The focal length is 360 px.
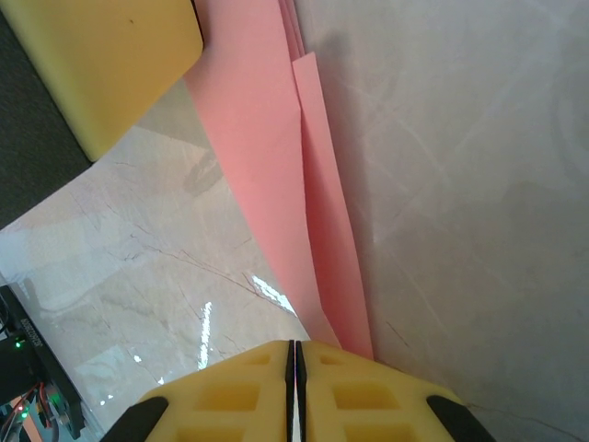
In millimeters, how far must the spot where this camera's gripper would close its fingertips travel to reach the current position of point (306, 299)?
15

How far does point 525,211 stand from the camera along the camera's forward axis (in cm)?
5.6

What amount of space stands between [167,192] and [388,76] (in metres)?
0.088

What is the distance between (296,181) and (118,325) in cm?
16.6

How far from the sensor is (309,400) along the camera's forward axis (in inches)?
2.46

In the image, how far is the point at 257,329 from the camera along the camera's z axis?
0.372 feet

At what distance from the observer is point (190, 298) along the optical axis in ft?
0.448

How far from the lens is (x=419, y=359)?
7.7 cm

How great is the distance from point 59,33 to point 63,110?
0.044 ft

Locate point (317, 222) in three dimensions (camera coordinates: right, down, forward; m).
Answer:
(0.006, 0.000, 0.084)

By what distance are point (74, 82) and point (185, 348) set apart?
0.383ft

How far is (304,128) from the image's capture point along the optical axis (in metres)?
0.079

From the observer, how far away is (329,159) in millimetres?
77

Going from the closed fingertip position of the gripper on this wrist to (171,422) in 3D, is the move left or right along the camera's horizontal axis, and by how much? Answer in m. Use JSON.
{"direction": "left", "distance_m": 0.020}

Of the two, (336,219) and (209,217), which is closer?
(336,219)

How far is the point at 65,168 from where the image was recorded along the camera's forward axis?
75 millimetres

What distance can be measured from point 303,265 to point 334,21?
2.14 inches

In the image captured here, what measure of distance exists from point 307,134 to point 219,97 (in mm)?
30

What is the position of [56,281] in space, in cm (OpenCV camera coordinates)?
(-17.5, 4.4, 26.8)

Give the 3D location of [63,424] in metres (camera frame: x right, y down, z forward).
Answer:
(-0.233, 0.209, 0.369)

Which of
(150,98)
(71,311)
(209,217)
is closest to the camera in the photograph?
(150,98)

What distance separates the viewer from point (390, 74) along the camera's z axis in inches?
2.52

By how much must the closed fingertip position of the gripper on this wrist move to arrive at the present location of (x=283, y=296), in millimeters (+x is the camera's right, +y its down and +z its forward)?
(-3, -15, 8)

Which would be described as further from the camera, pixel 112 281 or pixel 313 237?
pixel 112 281

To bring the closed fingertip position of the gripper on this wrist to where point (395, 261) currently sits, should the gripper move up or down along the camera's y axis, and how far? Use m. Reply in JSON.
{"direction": "up", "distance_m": 0.027}

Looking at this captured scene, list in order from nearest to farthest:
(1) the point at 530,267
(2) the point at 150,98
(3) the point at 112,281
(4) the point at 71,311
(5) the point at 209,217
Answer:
(1) the point at 530,267, (2) the point at 150,98, (5) the point at 209,217, (3) the point at 112,281, (4) the point at 71,311

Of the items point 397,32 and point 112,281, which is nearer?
point 397,32
